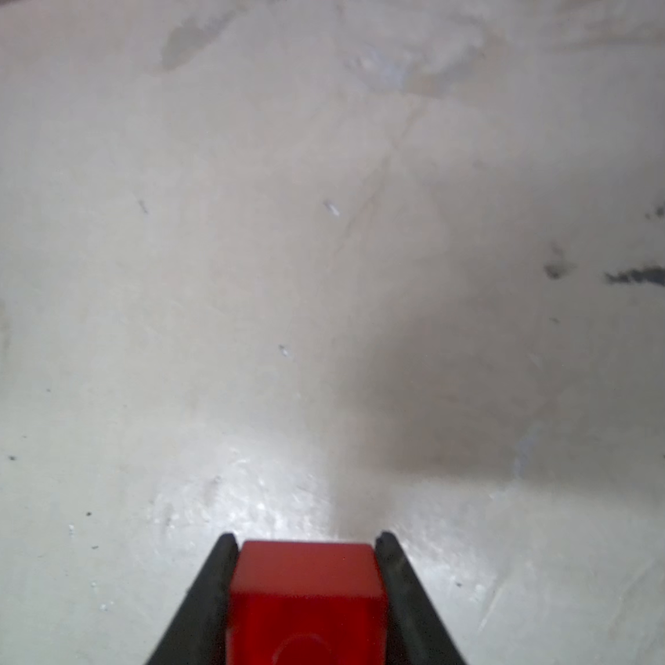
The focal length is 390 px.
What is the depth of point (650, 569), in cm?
12.8
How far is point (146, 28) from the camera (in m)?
0.157
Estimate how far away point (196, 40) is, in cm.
15.2
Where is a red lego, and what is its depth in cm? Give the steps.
Location: (308, 598)
Edges: (227, 618), (386, 622)
Size in the image = √((386 − 227)² + (622 − 618)²) = 159 px
Actual size ≈ 2.8 cm
Distance from the camera = focal length × actual size / size in the image = 390 × 2.8 / 159 = 6.9 cm
